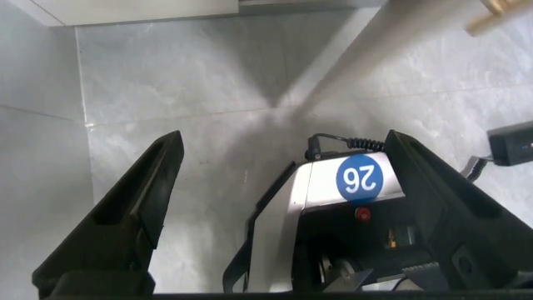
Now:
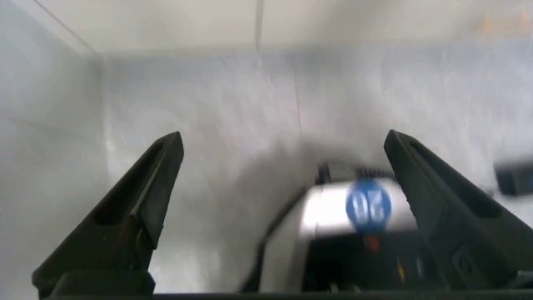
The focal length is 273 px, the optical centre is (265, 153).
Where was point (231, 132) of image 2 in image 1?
[217, 105]
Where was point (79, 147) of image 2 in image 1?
[53, 127]
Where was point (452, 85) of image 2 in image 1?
[449, 49]
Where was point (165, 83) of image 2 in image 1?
[143, 55]
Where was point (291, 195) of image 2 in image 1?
[281, 169]
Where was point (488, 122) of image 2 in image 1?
[484, 87]
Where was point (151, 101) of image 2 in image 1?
[130, 74]
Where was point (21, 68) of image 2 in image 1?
out of view
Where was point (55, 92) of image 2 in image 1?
[15, 67]
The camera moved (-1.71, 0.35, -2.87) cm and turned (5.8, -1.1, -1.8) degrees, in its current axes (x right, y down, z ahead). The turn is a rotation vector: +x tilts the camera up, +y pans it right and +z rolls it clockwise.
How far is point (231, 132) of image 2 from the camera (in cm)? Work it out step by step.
Same point in image 1: (217, 105)
Lens distortion: small
Without the rotation = (217, 105) rotated by (-5.8, 1.1, 1.8) degrees = (224, 132)
Parallax in x = 224 − 231 = -7 px, too small to triangulate
Depth ≈ 77.6 cm
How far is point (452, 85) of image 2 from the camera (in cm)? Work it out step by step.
Same point in image 1: (449, 49)
Lens distortion: small
Without the rotation = (449, 49) rotated by (-5.8, 1.1, 1.8) degrees = (453, 84)
Parallax in x = 453 − 452 = 1 px, too small to triangulate
Depth ≈ 85.8 cm
